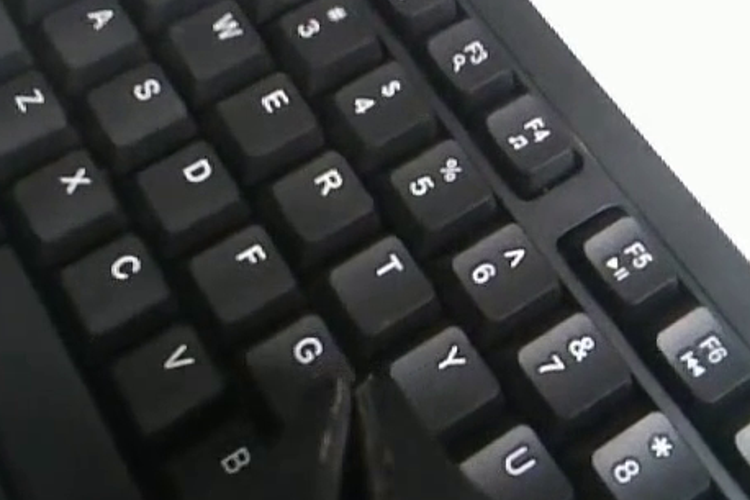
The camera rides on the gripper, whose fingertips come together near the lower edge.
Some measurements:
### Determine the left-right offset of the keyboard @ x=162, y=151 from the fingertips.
1.3 inches left, roughly.

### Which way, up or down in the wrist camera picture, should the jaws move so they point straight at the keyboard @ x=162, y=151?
Up, toward the keyboard @ x=162, y=151.

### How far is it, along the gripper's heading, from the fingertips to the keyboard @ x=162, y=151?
Still 1.6 inches.

